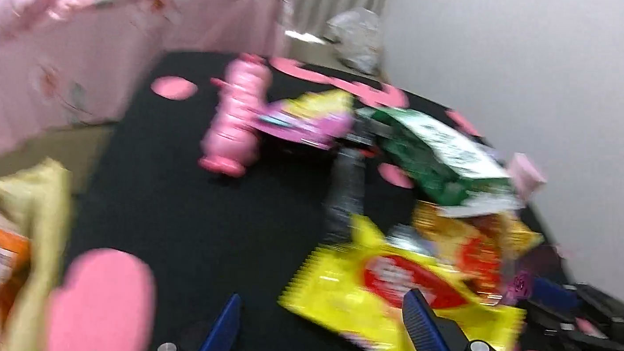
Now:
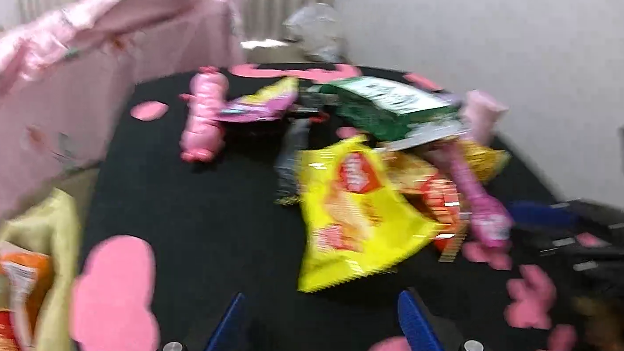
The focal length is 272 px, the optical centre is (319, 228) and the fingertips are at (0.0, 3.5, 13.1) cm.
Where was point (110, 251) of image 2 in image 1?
[99, 266]
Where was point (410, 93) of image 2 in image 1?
[470, 149]
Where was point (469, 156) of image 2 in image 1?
[509, 233]
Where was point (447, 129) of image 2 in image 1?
[501, 203]
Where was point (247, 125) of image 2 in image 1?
[289, 143]
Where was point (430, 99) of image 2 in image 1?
[490, 163]
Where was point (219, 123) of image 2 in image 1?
[255, 132]
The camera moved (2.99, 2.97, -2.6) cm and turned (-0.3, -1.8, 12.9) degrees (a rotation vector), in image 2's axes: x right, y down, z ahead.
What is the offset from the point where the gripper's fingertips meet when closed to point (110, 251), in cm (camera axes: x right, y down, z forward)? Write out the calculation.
Match in image 1: (99, 266)
Lens distortion: too large to triangulate
Depth by eye ≈ 13.7 cm
Right of the camera ≈ -13.5 cm
Down from the camera ≈ 1.5 cm
Offset = (right, down, depth) - fingertips = (-13.5, 1.5, 13.7) - (0.0, 3.5, 13.1) = (-13.5, -2.0, 0.6) cm
Between the fingers? no
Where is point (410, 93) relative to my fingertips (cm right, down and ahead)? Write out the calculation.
Match in image 1: (470, 149)
Lens distortion: too large to triangulate
Depth by eye ≈ 21.5 cm
Right of the camera ≈ 8.3 cm
Down from the camera ≈ -12.2 cm
Offset = (right, down, depth) - fingertips = (8.3, -12.2, 21.5) - (0.0, 3.5, 13.1) = (8.3, -15.7, 8.4) cm
Between the fingers? no
